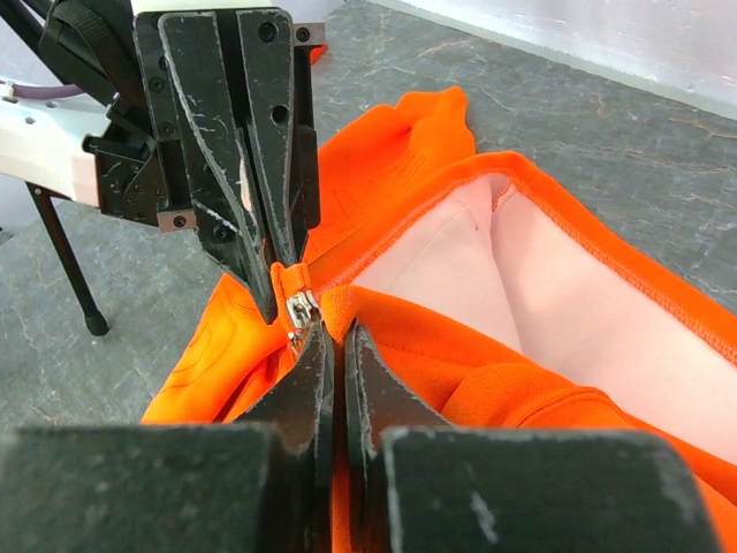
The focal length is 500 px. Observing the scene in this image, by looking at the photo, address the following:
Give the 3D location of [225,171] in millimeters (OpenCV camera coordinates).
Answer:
(-55, -40, 187)

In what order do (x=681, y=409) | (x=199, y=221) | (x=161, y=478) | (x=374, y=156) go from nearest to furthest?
(x=161, y=478) → (x=199, y=221) → (x=681, y=409) → (x=374, y=156)

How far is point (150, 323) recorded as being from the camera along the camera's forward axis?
480 mm

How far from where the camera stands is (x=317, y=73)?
26.62 inches

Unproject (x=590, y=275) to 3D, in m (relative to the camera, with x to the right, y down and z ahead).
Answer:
(0.145, 0.000, 0.333)

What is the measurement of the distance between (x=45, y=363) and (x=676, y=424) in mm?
555

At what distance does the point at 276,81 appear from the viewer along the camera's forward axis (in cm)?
19.6

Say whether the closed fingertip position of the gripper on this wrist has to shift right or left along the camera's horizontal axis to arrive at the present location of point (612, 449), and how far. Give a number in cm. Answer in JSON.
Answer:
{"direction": "right", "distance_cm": 2.4}

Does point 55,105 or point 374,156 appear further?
point 374,156

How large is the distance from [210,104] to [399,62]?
46.9 centimetres

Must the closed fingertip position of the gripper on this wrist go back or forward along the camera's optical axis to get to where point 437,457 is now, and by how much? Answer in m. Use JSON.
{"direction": "back", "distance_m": 0.116}

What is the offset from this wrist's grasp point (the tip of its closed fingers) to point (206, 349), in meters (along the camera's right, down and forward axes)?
(-0.118, 0.039, 0.231)

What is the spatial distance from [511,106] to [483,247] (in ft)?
0.625

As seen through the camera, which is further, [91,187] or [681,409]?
[91,187]

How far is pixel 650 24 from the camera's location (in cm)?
41.8

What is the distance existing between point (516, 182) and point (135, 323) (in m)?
0.381

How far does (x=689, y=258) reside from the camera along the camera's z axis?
31.8 cm

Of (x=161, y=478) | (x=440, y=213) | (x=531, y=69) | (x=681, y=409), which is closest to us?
(x=161, y=478)

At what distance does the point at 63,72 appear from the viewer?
0.268 metres

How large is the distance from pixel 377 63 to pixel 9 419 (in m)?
0.569

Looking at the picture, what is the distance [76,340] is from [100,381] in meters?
0.085

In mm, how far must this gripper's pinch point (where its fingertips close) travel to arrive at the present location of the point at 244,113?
104

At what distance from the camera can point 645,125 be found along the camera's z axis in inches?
15.69

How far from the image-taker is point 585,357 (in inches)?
11.92

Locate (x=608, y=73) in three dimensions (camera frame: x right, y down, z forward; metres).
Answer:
(0.216, -0.183, 0.455)

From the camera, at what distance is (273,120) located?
0.639 ft

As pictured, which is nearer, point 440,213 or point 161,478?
point 161,478
